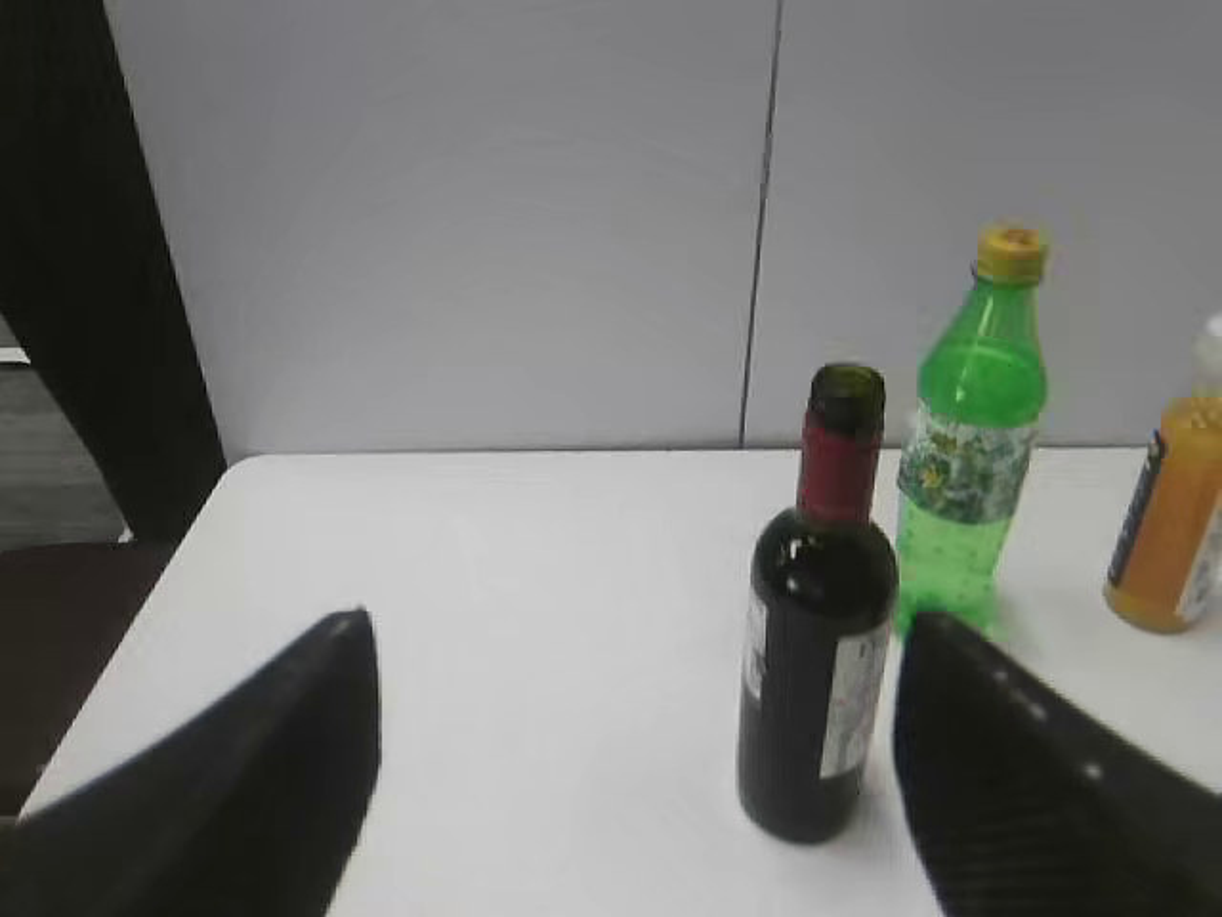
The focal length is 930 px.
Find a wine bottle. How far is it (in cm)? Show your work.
Location: (818, 640)
Edges: (752, 597), (892, 610)
Span in pixels = sqrt((892 - 752)^2 + (610 - 597)^2) = 141 px
Actual span ≈ 5.4 cm
Distance from the camera = focal length * actual span / span in pixels = 930 * 5.4 / 141 = 35.6 cm
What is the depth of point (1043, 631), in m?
0.522
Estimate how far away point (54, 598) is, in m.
0.757
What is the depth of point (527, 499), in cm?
62.7
